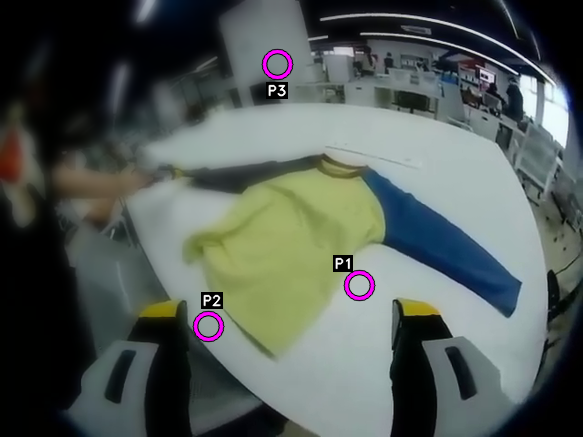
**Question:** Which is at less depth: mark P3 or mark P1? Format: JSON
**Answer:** {"result": "mark P1"}

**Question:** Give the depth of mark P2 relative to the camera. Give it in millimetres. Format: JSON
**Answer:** {"result_mm": 236}

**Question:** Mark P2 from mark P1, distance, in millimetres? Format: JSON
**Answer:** {"result_mm": 227}

